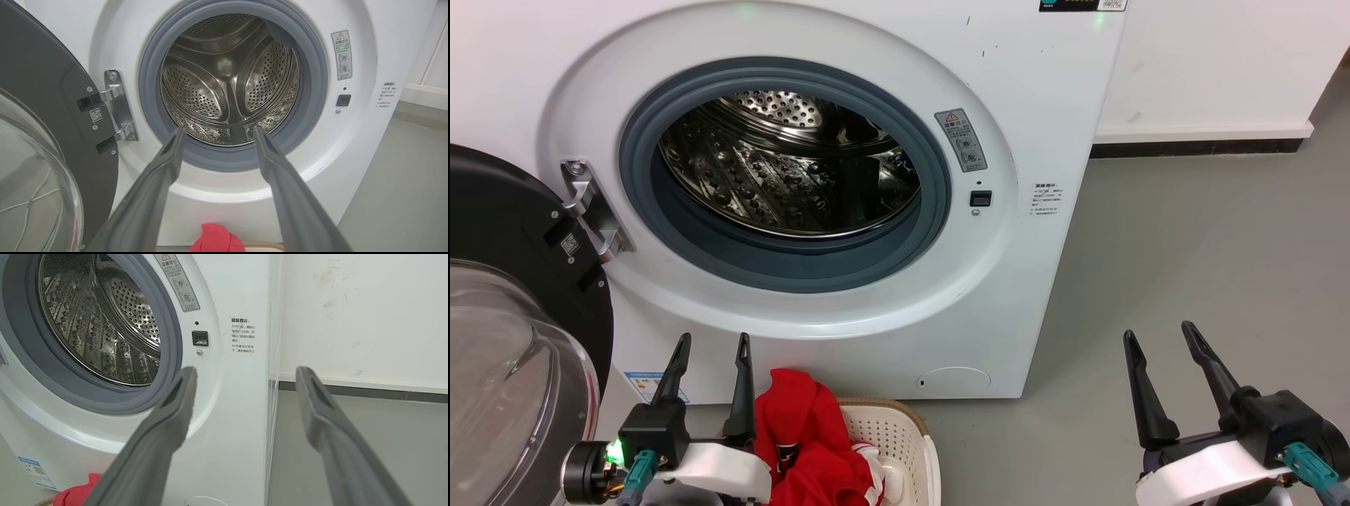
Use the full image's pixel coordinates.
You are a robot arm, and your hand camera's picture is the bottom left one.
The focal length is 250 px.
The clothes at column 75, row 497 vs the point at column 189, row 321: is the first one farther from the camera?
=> Yes
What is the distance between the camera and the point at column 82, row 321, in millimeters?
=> 736 mm
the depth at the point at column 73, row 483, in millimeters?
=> 639 mm
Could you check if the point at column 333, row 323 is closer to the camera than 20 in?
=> No
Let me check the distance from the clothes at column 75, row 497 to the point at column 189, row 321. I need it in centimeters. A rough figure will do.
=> 43 cm
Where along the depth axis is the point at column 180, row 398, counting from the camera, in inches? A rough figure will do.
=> 4 in
